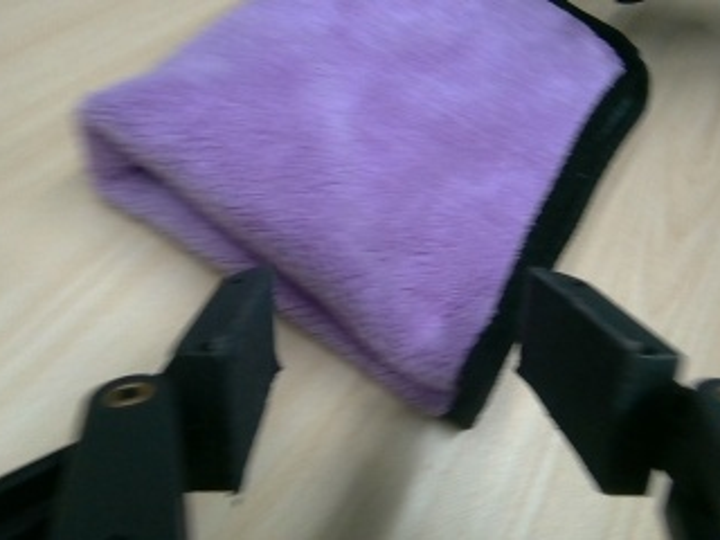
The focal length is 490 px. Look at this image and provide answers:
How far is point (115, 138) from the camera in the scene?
0.15 m

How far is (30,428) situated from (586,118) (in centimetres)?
22.6

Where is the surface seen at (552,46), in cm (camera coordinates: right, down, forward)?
(9.1, -10.6, 22.9)

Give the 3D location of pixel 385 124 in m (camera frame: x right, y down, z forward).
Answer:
(0.010, -0.056, 0.190)

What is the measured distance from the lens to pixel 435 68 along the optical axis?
20.6 centimetres

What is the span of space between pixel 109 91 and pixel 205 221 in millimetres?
54

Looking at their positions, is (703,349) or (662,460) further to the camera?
(703,349)

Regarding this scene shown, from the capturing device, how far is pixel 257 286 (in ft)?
0.30

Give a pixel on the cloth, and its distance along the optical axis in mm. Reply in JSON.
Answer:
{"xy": [365, 169], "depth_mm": 173}

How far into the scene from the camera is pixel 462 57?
0.21 m

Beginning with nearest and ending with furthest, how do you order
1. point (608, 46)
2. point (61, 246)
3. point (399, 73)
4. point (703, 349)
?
point (61, 246) < point (703, 349) < point (399, 73) < point (608, 46)

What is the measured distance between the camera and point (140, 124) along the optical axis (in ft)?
0.51

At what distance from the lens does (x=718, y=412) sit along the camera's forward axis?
0.06 metres

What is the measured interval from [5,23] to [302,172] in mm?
144

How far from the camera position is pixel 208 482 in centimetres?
7.3

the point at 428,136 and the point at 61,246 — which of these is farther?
the point at 428,136

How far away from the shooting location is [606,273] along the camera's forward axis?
0.18m

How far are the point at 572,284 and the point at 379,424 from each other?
0.240 ft
